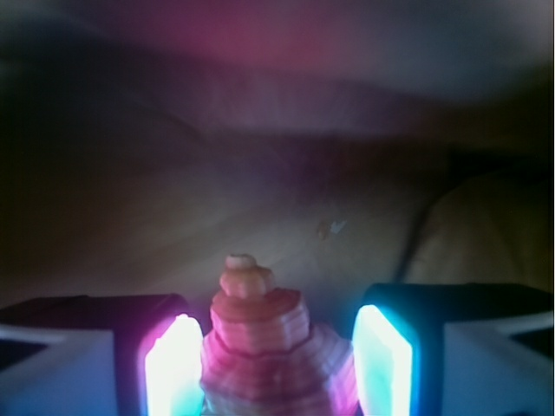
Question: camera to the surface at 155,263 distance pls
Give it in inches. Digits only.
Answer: 4.4

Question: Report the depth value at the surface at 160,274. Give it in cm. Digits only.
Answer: 11.1

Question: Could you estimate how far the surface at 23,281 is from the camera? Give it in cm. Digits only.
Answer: 10.8

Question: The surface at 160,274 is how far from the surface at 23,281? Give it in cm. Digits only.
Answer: 5.7

